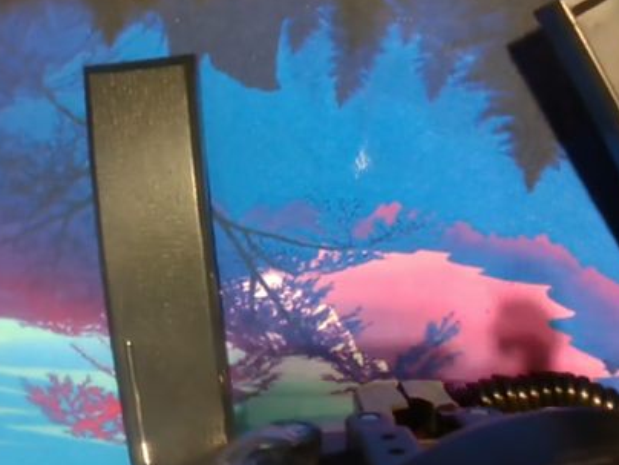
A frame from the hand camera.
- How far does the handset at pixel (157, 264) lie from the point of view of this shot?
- about 273 millimetres
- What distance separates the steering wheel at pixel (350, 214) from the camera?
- not visible
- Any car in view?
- nope
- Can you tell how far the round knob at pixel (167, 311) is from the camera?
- no round knob in view
